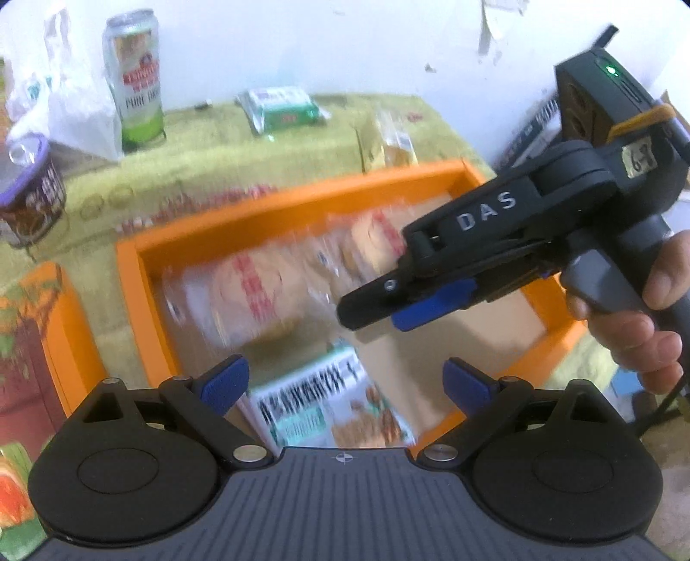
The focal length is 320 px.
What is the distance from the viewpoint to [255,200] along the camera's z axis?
0.786 feet

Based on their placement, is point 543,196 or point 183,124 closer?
point 543,196

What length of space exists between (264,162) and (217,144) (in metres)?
0.065

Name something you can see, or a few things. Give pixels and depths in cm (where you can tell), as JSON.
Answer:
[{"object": "beer can", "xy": [135, 86], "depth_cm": 23.7}, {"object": "green-and-white biscuit packet", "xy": [328, 409], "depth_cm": 19.3}, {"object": "clear-wrapped snack", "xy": [390, 138]}, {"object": "orange tray", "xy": [302, 199], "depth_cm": 25.4}, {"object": "purple-lidded cup", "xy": [29, 190]}, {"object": "orange printed box", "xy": [43, 329]}]

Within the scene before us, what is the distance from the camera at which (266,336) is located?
20.6 cm

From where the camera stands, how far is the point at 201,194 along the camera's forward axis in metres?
0.293

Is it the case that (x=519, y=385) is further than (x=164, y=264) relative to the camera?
No

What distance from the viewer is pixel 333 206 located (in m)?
0.278

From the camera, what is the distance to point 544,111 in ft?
2.304

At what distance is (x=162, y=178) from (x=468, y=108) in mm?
654

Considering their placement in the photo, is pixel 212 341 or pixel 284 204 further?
pixel 284 204

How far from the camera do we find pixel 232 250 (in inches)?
9.66

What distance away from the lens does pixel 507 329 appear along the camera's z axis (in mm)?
311

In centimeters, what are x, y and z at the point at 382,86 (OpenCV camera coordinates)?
(6.1, -34.6, 48.8)

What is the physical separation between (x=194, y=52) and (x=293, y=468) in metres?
0.435

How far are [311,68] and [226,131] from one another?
166 mm

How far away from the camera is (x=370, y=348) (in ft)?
0.835

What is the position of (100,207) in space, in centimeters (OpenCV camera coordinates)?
(-25.2, -7.9, 25.2)
